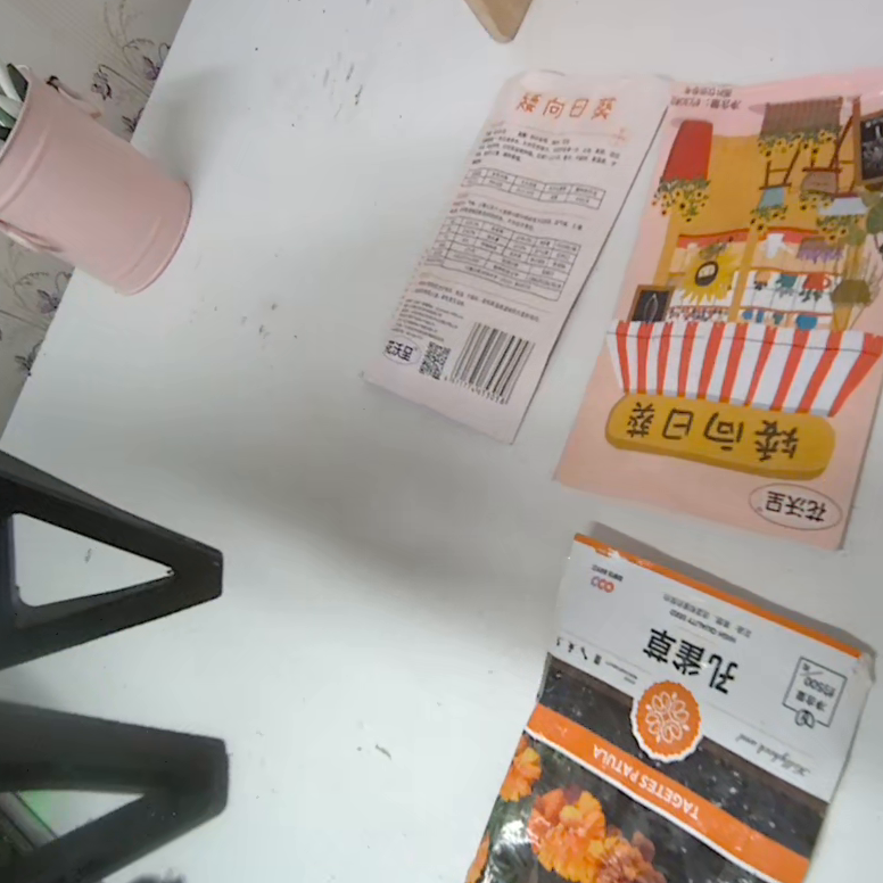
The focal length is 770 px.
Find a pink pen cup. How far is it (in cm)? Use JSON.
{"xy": [73, 191], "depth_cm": 49.5}
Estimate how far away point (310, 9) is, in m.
0.559
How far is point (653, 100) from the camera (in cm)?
34.8
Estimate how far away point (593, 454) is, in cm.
30.9
